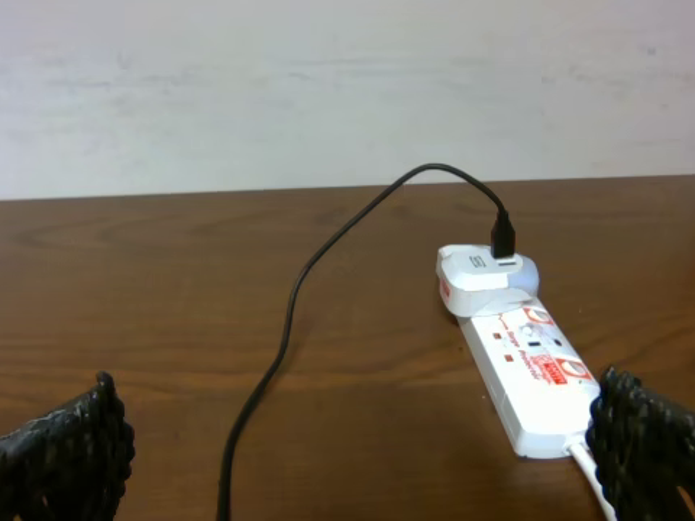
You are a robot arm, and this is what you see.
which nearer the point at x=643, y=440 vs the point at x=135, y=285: The point at x=643, y=440
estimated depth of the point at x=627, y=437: 3.1 in
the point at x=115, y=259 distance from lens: 18.7 in
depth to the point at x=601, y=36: 21.4 in
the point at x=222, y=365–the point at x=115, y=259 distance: 8.3 in
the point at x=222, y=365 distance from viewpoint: 13.5 in
